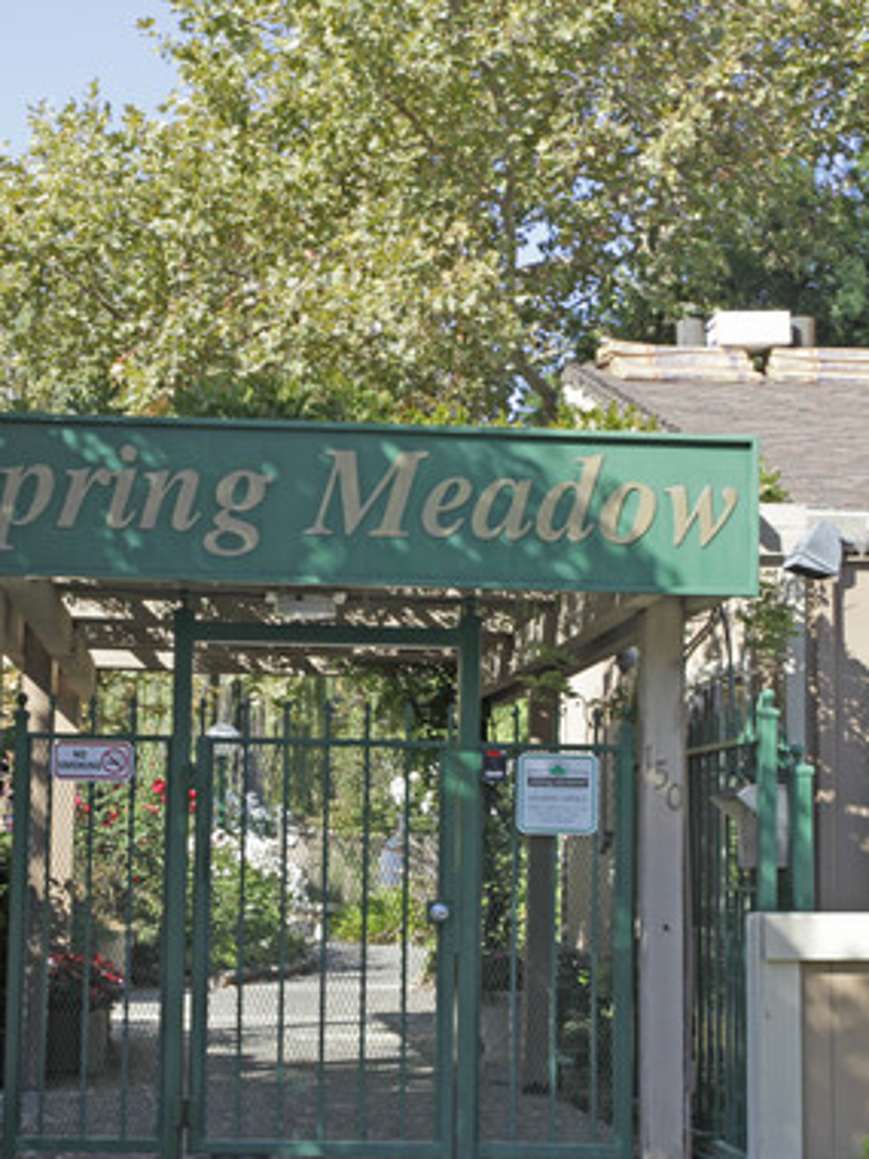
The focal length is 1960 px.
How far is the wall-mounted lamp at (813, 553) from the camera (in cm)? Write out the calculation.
Edges: (831, 521), (803, 577)
Real span ≈ 24.6 cm
Span in pixels = √((831 − 803)² + (577 − 521)²) = 63 px
Depth = focal length × real span / span in pixels = 1960 × 24.6 / 63 = 765.3 cm
